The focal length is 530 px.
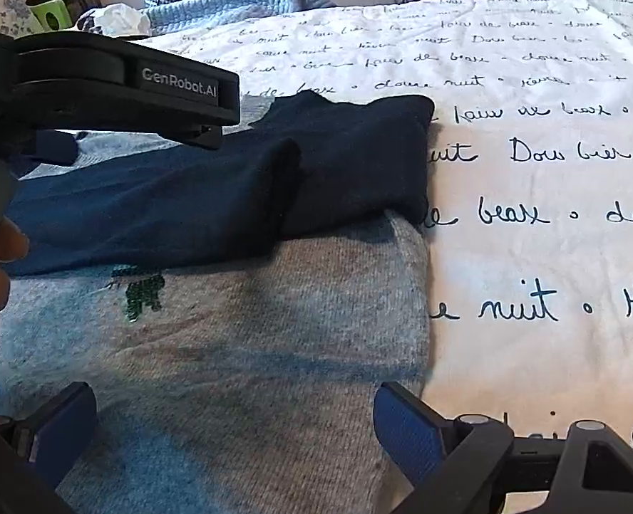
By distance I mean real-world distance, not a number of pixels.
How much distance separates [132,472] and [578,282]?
194 mm

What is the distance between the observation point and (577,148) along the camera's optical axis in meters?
0.303

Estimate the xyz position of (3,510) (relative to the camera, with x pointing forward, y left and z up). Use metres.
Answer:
(0.056, 0.040, -0.034)

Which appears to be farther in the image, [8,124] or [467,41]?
[467,41]

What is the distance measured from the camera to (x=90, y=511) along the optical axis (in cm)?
15.4

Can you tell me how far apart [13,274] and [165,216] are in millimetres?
103

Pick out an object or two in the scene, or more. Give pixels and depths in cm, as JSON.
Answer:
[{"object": "navy sleeves", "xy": [242, 189], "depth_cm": 28.1}, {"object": "small green logo", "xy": [142, 292], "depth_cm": 25.3}]

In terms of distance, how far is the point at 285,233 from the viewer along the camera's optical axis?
0.269 m

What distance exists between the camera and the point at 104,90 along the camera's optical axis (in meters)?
0.136

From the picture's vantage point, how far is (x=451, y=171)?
301mm

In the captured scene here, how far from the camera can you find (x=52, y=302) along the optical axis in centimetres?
25.6

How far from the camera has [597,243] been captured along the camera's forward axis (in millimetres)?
233

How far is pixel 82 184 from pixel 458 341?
0.285 meters

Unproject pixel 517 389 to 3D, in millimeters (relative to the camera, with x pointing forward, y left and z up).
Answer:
(177, -73, -46)

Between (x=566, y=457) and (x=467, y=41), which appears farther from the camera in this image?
(x=467, y=41)

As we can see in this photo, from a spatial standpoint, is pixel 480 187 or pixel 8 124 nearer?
pixel 8 124

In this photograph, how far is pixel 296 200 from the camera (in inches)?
11.17

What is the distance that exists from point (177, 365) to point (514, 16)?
57.7cm
